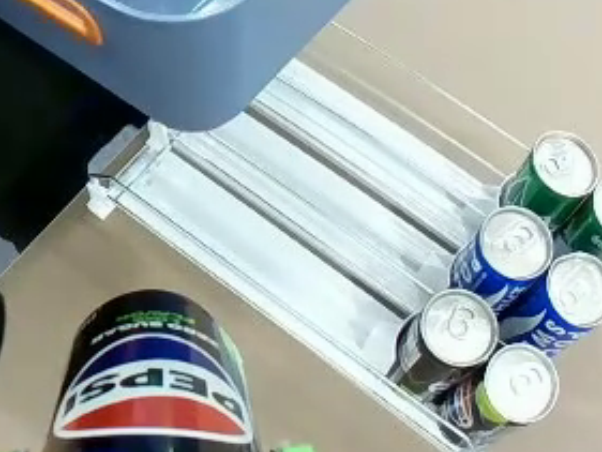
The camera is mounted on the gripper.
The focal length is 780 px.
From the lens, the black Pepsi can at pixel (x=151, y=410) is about 0.134 metres away.
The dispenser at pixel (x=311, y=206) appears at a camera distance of 0.651 metres.
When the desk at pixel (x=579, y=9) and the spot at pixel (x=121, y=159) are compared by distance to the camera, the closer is the spot at pixel (x=121, y=159).
